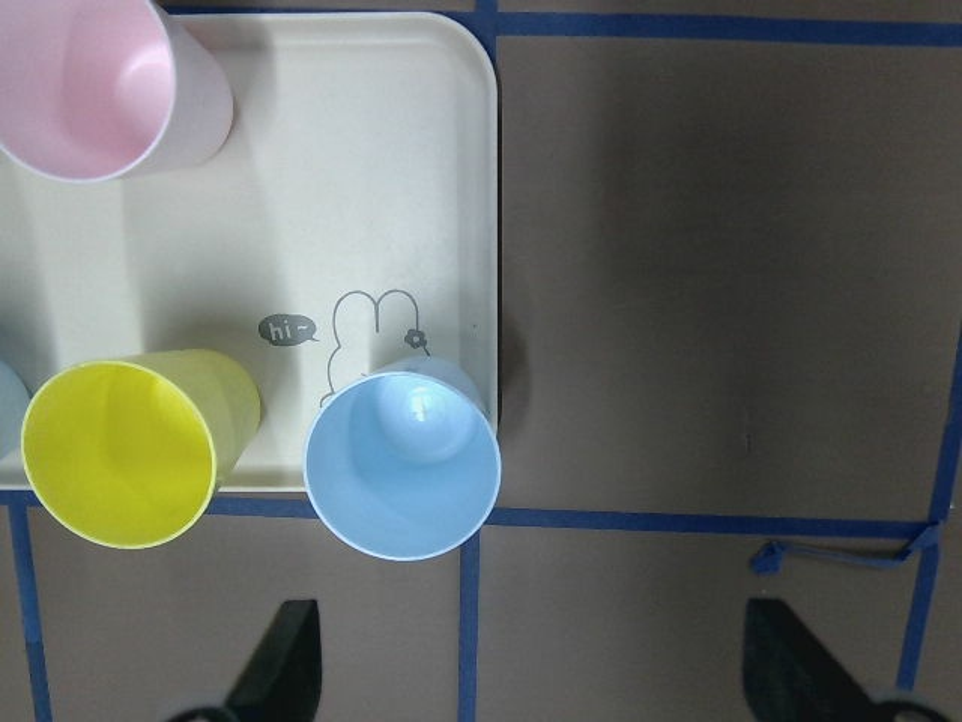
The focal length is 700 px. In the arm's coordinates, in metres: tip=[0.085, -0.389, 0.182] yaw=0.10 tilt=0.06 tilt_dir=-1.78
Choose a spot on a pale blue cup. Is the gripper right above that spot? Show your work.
Pale blue cup: at (402, 464)
Going straight down, the gripper lands at: (518, 413)
Error right in the image ≈ -0.057 m
Error up in the image ≈ -0.020 m
Image right, in the arm's axes = (cos(yaw), sin(yaw)) = (cos(0.10), sin(0.10)) = (0.995, 0.100)
Image up, in the arm's axes = (-sin(yaw), cos(yaw)) = (-0.100, 0.995)
Move = error right × image right + error up × image up = -0.057 × (0.995, 0.100) + (-0.020) × (-0.100, 0.995) = (-0.055, -0.026) m
Target = tip + move = (0.085, -0.389) + (-0.055, -0.026) = (0.030, -0.415) m
Length of the move = √((-0.055)² + (-0.026)²) = 0.061 m
Lined up (within 0.02 m)? 0.061 ≥ 0.02, so no
